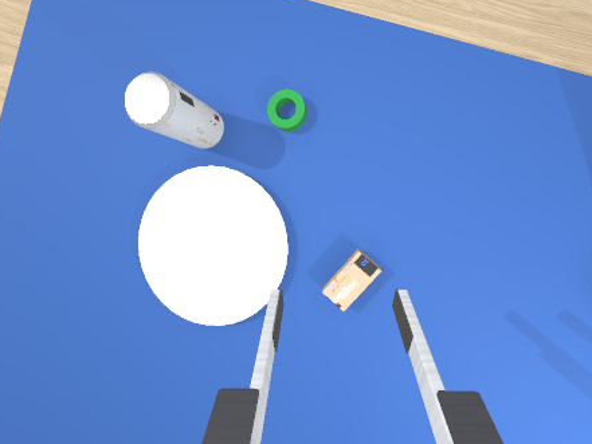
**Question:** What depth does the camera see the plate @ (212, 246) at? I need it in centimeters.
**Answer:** 42.8 cm.

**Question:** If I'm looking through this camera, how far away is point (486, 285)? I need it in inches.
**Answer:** 13.5 in.

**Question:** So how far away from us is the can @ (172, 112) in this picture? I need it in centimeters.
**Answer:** 29.9 cm.

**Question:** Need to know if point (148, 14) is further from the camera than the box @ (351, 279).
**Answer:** Yes.

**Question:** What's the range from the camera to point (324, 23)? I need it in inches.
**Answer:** 14.3 in.

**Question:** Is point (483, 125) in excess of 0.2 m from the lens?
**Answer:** Yes.

